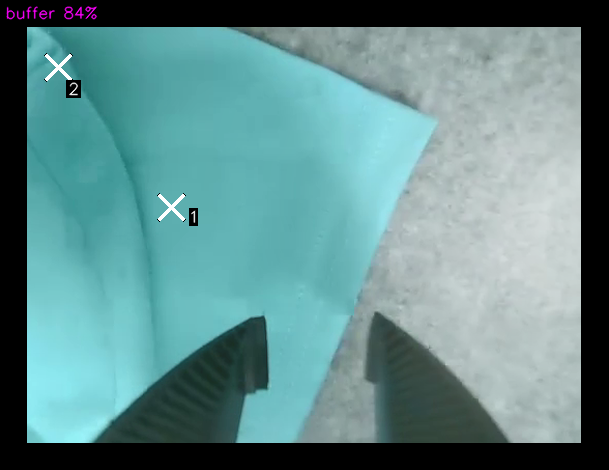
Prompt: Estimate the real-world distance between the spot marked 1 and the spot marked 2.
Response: Estimated: 42 millimetres.

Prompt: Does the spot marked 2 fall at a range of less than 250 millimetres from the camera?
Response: yes

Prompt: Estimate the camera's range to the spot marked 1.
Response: That's 129 millimetres.

